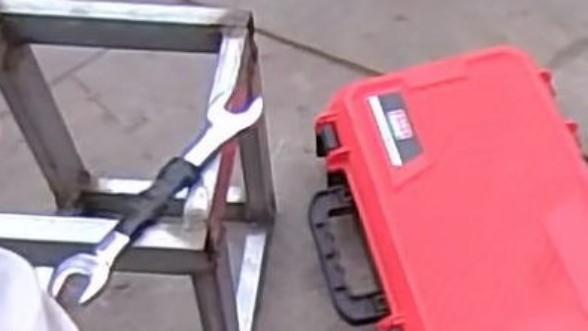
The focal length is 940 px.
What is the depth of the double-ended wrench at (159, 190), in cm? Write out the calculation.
Edge pixels: (259, 97), (58, 302)
Real size across the view ≈ 21.1 cm
Size in the image = √((259 − 58)² + (302 − 97)²) = 287 px
Distance = focal length × real size ÷ size in the image = 940 × 21.1 ÷ 287 = 69.1 cm
